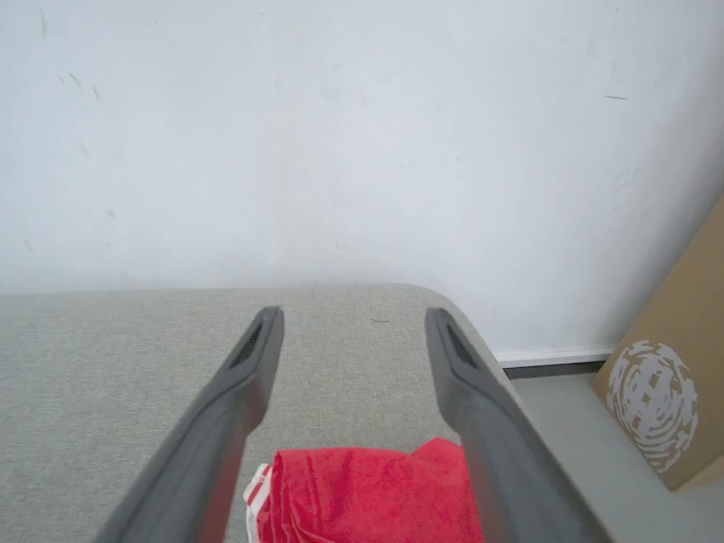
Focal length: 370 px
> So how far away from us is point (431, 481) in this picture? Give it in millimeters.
It's 232 mm away.
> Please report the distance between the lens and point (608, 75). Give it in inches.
That's 18 in.
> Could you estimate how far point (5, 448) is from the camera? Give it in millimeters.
About 251 mm from the camera.
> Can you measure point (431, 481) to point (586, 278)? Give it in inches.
roughly 23 in
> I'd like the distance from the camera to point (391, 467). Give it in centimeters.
Roughly 24 cm.
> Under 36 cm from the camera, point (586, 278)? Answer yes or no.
no
